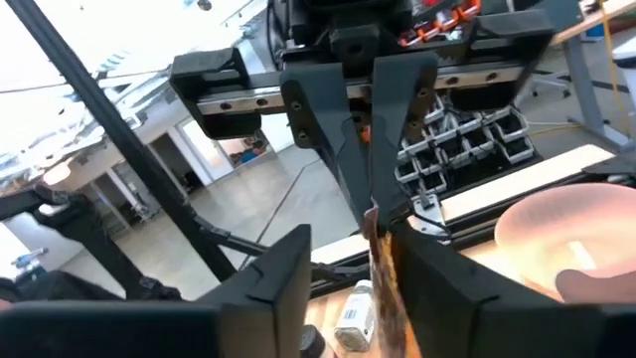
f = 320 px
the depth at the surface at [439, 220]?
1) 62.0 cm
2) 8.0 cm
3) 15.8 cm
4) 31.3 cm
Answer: 1) 62.0 cm
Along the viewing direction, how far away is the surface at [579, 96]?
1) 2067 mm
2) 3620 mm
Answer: 1) 2067 mm
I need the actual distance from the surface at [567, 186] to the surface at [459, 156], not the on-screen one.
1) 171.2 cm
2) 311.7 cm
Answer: 1) 171.2 cm
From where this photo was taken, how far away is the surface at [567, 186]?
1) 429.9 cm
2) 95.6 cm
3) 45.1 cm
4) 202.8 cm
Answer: 3) 45.1 cm
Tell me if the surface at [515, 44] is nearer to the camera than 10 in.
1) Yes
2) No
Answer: 1) Yes
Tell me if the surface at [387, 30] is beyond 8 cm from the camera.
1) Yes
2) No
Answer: 1) Yes
